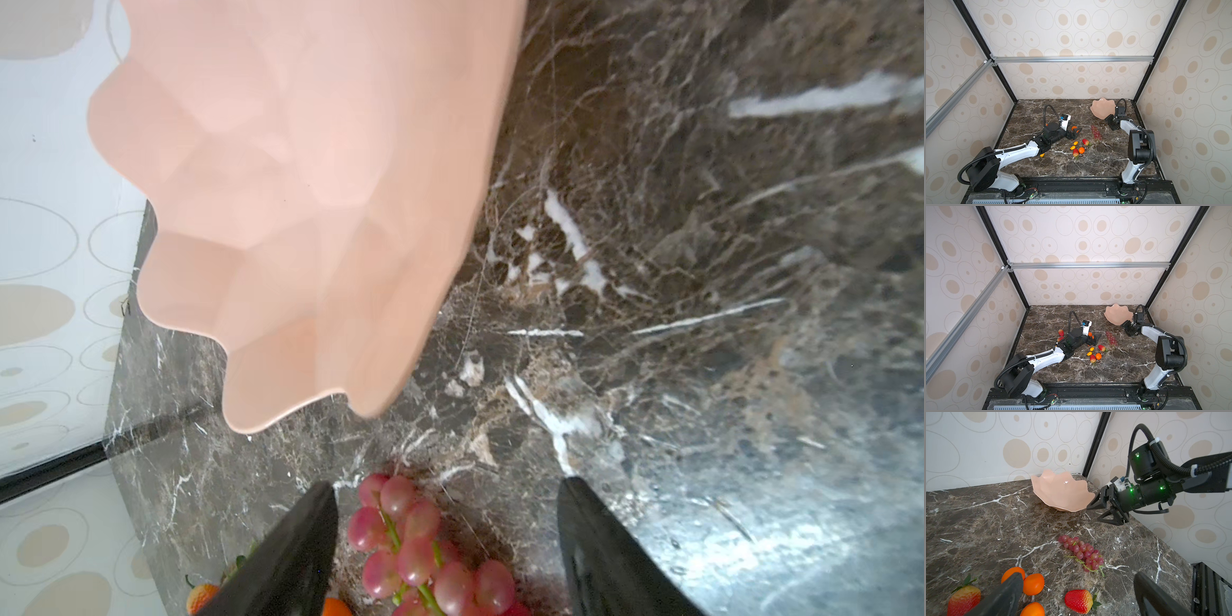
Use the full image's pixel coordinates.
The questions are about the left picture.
Please report the distance between the fingertips and the pink fruit bowl at (314,172). Roughly is fine.
=> 17 centimetres.
